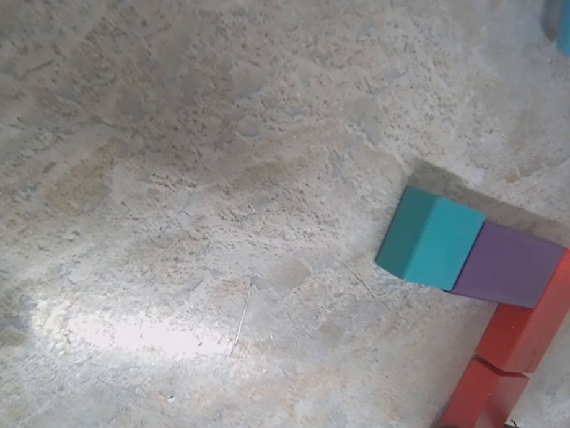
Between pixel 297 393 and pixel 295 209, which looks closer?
pixel 295 209

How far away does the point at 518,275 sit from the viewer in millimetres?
188

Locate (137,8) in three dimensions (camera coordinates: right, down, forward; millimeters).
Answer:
(-36, -46, 98)

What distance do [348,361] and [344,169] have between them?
0.078 meters

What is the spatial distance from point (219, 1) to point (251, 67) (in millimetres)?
18

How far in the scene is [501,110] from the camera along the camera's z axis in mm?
174

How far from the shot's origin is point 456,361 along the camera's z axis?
0.706 ft

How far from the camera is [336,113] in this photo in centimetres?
13.6

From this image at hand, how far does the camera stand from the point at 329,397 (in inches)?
6.97

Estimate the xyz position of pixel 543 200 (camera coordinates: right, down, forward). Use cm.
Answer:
(11.2, -0.5, 20.6)

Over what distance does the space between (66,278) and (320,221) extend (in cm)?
8.3

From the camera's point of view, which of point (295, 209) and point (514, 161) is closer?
point (295, 209)

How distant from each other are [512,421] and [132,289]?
250mm

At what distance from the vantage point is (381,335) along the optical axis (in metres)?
0.181

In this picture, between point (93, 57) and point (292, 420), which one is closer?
point (93, 57)

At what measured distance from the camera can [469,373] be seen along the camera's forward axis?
0.220 meters

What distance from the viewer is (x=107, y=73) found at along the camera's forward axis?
98 mm

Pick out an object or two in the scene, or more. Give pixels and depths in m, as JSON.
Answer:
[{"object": "teal block", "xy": [430, 237], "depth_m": 0.154}]
